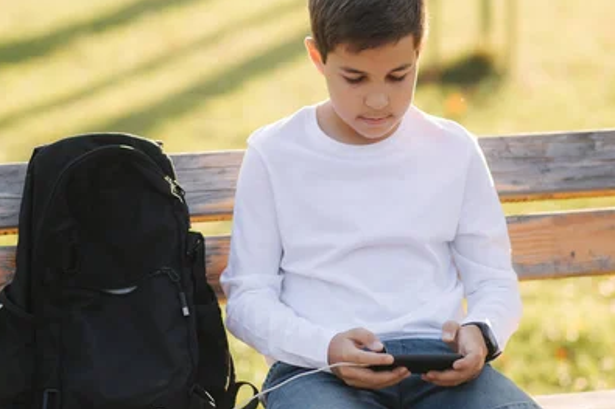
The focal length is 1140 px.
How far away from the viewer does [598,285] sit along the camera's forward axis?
5826 mm

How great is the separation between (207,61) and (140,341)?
25.8 ft

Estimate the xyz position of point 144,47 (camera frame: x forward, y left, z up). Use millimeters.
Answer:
(10815, 1546, 1488)

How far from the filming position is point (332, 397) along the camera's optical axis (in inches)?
104

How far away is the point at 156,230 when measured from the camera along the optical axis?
2943mm

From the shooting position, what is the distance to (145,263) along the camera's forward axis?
116 inches

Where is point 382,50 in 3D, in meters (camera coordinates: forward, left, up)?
(2.71, -0.18, 0.37)

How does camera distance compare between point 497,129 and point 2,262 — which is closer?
point 2,262

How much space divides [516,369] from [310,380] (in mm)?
2249

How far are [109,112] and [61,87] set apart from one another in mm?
784

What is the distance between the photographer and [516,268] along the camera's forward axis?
3454 mm

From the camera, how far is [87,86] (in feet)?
31.2

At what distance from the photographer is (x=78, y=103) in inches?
355

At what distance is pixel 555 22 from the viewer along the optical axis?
1217cm

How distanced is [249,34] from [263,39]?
25 cm

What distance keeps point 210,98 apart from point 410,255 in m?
6.65

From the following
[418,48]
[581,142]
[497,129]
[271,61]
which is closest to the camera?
[418,48]

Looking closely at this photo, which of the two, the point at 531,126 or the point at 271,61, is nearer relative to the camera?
the point at 531,126

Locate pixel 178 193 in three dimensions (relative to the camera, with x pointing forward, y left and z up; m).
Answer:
(3.00, 0.34, 0.03)

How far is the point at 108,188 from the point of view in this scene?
295 centimetres

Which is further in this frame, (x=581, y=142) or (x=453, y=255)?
(x=581, y=142)

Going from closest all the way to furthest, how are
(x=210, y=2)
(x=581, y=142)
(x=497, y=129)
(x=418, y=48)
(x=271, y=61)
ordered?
(x=418, y=48) < (x=581, y=142) < (x=497, y=129) < (x=271, y=61) < (x=210, y=2)

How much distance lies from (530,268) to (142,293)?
48.5 inches
